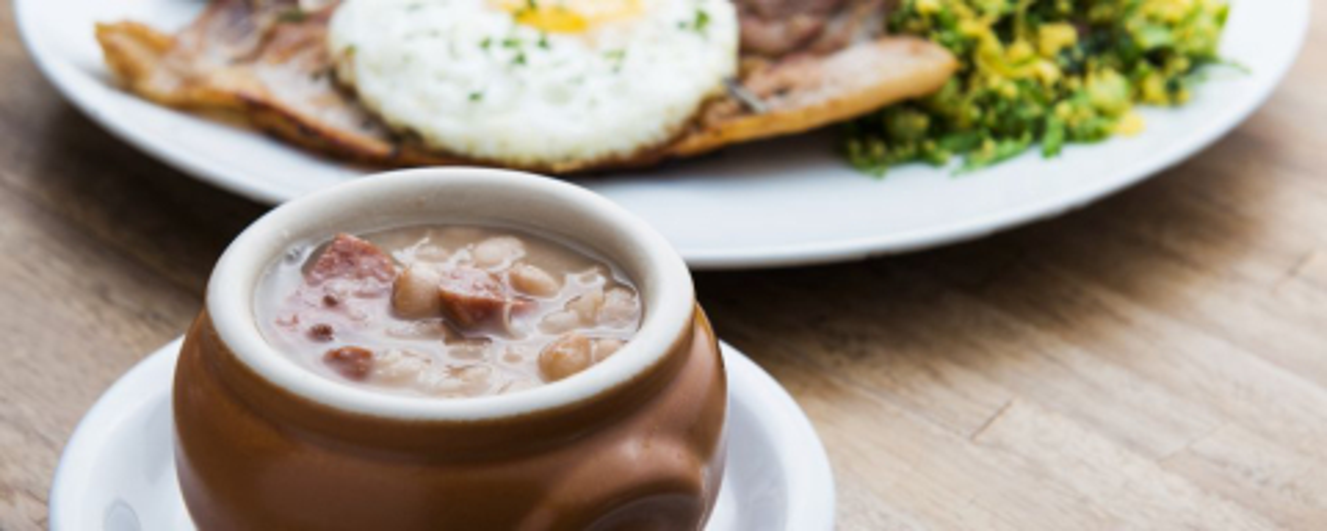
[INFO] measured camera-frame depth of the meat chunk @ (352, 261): 50 centimetres
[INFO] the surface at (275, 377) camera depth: 46 centimetres
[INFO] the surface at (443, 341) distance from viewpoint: 49 centimetres
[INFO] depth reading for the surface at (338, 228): 52 centimetres
